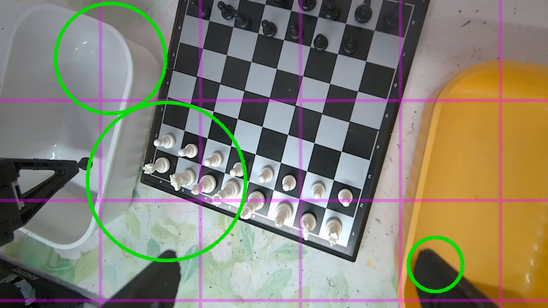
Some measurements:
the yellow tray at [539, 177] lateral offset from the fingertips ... right 25.6 centimetres
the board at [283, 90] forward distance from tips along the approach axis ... 20.5 centimetres
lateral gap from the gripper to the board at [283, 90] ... left 1.3 centimetres
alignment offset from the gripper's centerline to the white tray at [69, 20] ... left 25.6 centimetres, then up 6.3 centimetres
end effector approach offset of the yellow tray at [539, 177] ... 14.0 centimetres
